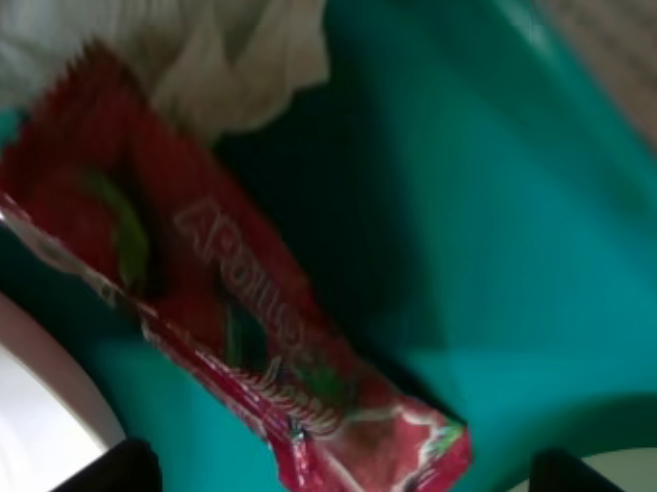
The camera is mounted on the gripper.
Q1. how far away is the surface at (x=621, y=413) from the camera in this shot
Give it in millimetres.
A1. 156 mm.

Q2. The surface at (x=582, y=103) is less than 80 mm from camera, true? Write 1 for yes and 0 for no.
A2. 0

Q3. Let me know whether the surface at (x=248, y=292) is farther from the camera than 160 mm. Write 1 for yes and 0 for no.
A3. 0

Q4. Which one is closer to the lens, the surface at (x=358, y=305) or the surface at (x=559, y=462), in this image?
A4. The surface at (x=559, y=462).

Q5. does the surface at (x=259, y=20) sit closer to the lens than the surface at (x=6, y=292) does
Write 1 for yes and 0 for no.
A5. 1

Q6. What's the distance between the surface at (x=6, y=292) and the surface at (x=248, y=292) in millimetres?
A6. 77 mm.

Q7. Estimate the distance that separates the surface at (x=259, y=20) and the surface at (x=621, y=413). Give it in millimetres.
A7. 131 mm.

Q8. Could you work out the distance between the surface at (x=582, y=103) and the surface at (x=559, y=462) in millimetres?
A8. 66 mm.

